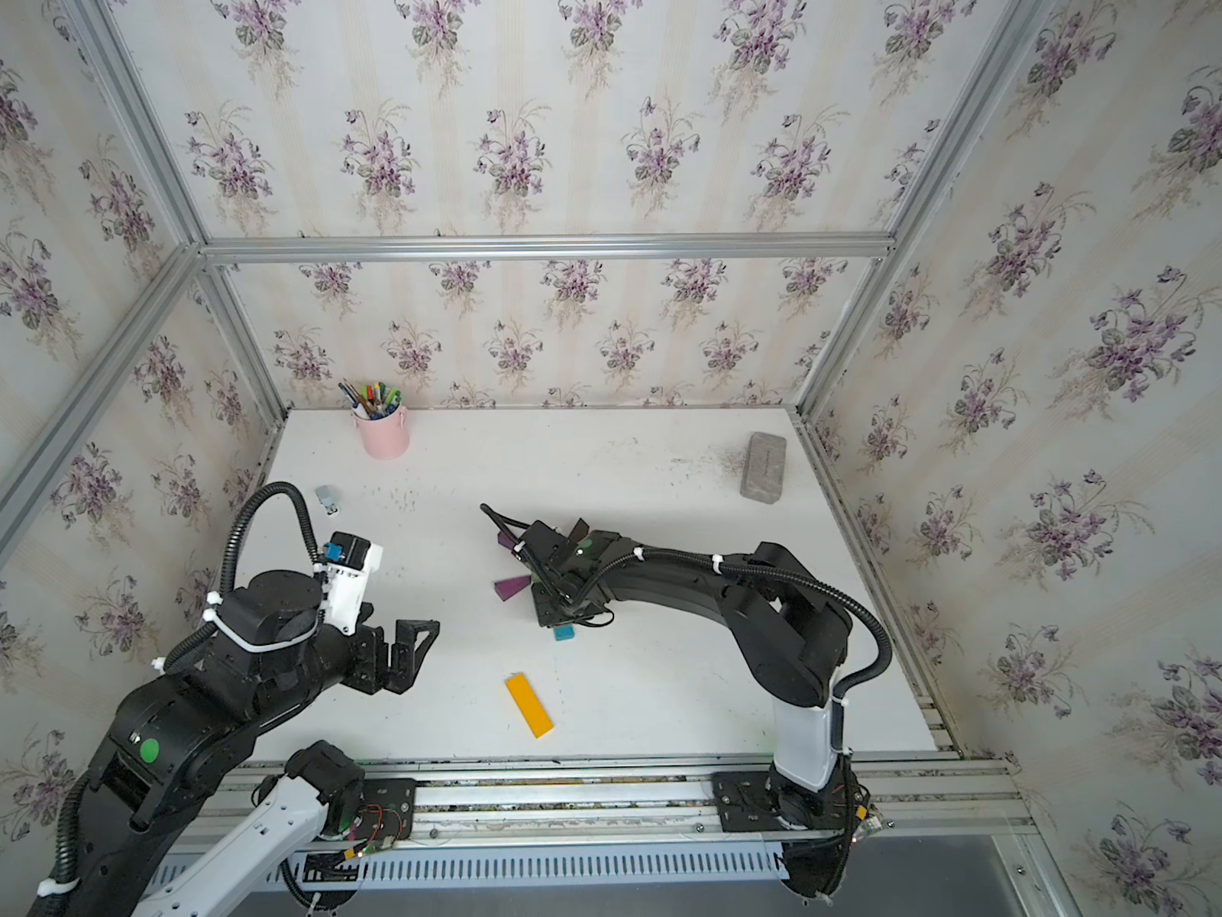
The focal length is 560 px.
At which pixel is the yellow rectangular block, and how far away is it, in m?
(536, 719), 0.820 m
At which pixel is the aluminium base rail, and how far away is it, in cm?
(622, 827), 73.4 cm
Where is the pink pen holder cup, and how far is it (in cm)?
(383, 445), 112.9 cm
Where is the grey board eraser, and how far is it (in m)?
(764, 459), 1.104 m
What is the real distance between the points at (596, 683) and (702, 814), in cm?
21.4
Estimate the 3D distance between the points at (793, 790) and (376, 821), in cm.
51.4
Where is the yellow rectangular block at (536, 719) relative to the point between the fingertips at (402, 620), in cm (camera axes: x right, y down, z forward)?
15.3, 19.9, 19.1
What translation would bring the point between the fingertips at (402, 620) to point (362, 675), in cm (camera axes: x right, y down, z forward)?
-1.6, 2.3, -10.0
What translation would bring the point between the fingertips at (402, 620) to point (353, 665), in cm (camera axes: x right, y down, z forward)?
-2.4, 1.4, -10.1
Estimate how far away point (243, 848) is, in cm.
55.3
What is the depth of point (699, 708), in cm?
83.3
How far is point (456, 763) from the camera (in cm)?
80.2
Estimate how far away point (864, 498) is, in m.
1.10
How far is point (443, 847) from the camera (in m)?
0.72
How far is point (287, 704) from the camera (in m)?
0.46
